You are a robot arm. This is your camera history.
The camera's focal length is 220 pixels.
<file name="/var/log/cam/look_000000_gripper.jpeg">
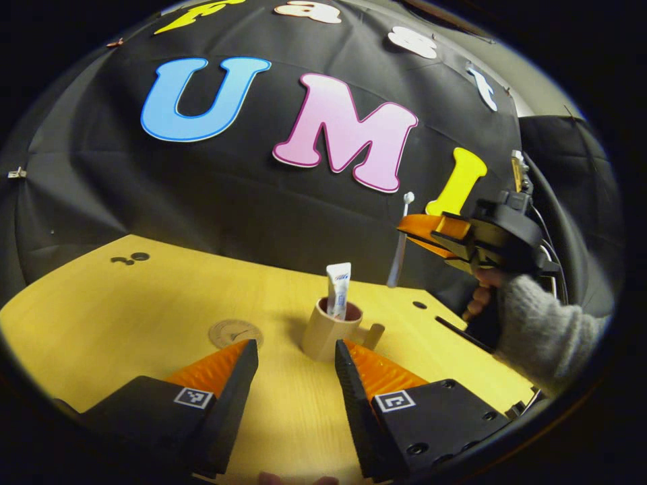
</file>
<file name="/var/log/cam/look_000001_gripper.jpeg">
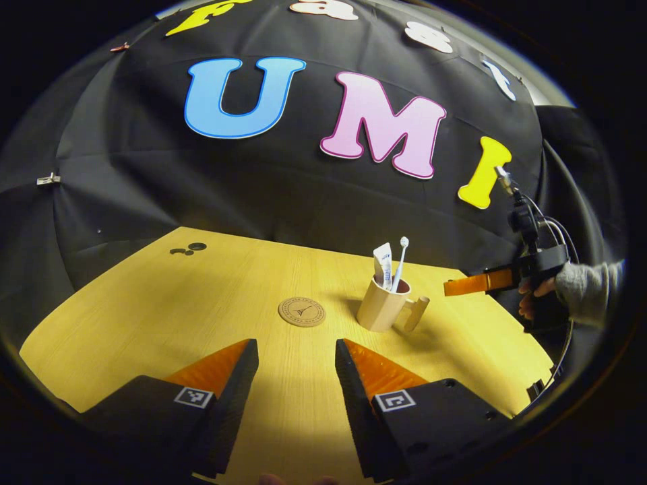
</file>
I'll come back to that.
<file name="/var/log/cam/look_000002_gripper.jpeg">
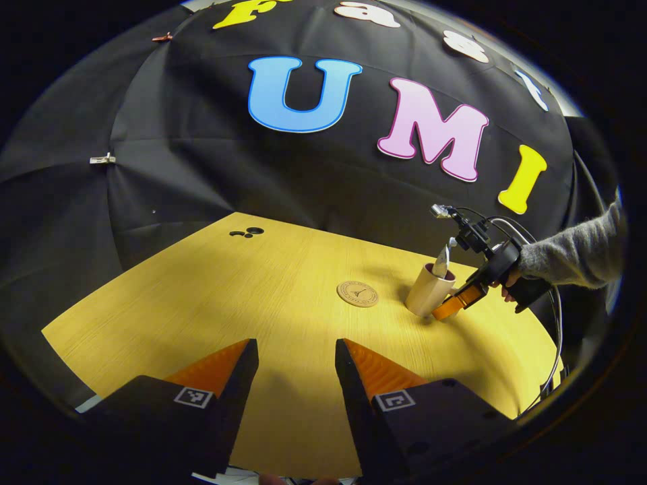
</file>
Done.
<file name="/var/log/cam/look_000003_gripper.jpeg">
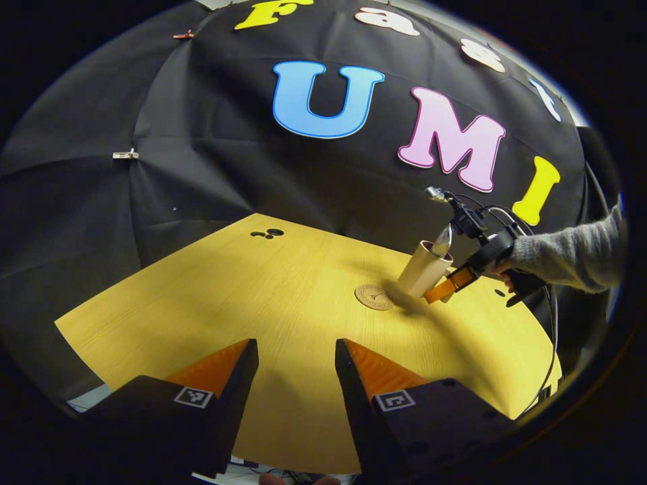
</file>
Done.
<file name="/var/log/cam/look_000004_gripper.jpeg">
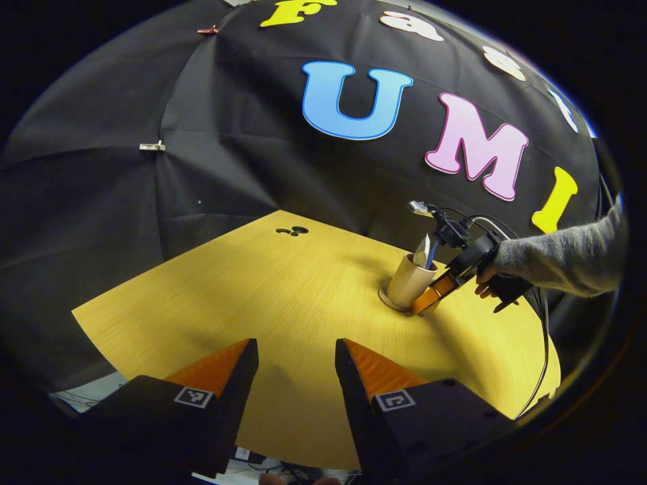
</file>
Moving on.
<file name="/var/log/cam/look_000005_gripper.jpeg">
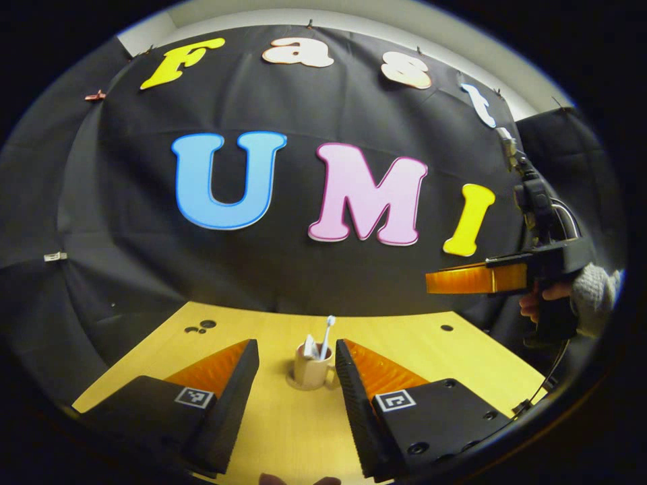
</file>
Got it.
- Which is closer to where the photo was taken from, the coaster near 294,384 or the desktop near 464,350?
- the coaster
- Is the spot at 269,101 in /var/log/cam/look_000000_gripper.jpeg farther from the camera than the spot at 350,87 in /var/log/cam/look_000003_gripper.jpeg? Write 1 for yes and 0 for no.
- 0
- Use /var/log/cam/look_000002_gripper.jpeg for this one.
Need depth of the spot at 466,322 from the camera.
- about 38.2cm
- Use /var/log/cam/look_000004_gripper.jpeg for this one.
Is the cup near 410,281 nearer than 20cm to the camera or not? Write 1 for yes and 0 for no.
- 0
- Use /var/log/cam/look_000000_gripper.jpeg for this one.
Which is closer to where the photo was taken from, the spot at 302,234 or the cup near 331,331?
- the cup near 331,331
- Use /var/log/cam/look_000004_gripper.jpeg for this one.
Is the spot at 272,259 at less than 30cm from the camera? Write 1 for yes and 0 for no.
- 0
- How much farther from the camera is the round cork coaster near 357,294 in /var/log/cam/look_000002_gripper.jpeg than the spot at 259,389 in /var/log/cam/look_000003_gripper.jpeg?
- 23.5cm
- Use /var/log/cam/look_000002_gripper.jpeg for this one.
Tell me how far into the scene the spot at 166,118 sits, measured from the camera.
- about 44.4cm
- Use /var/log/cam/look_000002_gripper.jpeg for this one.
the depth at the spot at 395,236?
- about 70.7cm
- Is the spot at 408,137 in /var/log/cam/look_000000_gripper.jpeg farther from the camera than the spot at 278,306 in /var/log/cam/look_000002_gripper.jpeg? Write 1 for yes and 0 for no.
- 1
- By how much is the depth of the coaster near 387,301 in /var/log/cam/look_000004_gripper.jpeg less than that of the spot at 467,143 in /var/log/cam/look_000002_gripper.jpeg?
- 10.4cm
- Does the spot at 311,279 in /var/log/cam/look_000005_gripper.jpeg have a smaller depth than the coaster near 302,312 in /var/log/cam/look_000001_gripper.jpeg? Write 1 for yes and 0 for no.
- 0
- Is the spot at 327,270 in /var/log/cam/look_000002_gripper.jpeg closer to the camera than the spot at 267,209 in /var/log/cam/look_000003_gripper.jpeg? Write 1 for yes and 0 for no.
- 1
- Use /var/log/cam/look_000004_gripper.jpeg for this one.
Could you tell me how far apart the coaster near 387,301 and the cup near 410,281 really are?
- about 6.5cm
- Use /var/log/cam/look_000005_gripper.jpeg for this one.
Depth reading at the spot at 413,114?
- about 58.9cm
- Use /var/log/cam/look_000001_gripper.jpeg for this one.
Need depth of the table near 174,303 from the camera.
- about 29.4cm
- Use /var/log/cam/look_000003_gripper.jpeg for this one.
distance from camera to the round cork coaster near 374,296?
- about 42.9cm
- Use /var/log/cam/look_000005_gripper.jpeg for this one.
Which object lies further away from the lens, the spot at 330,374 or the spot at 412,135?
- the spot at 412,135
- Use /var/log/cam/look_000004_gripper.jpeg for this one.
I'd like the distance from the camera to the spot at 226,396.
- about 6.7cm
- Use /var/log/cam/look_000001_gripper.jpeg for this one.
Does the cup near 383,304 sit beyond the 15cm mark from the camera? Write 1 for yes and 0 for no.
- 1
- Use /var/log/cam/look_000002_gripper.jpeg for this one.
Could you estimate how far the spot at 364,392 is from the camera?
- about 8.1cm
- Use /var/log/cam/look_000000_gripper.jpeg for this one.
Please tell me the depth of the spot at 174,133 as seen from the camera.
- about 38.0cm
